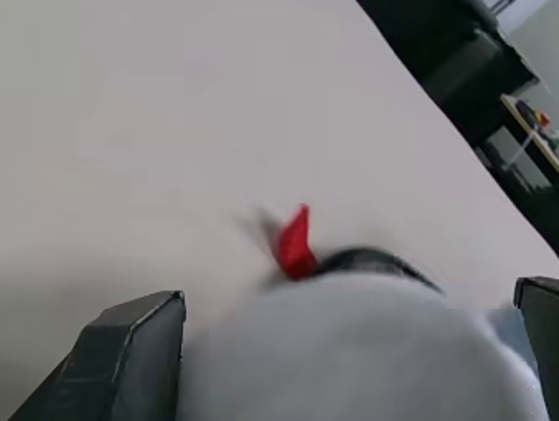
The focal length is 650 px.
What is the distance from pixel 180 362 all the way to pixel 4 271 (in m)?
0.054

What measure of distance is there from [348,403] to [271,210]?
15.9cm

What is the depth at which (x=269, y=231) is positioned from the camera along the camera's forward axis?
236 millimetres

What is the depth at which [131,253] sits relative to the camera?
0.169 m

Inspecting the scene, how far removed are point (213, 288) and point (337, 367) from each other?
98 mm

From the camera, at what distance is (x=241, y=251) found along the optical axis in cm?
21.3

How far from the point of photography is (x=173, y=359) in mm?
99

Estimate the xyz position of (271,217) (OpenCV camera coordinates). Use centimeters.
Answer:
(-0.3, 0.3, 24.4)

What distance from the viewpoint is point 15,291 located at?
0.439 ft

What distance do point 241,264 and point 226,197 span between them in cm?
2.9

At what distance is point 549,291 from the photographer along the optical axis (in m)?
0.097

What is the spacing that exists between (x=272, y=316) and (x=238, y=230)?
0.117 meters

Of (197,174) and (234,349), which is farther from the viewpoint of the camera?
(197,174)

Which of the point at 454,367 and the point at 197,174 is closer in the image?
the point at 454,367

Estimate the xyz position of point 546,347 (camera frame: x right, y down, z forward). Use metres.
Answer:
(0.040, 0.021, 0.096)

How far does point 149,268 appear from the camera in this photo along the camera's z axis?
0.562ft

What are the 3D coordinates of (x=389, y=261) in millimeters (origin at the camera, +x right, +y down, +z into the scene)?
(45, 21, 265)

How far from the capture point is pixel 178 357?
10.1cm

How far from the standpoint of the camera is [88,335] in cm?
8.2
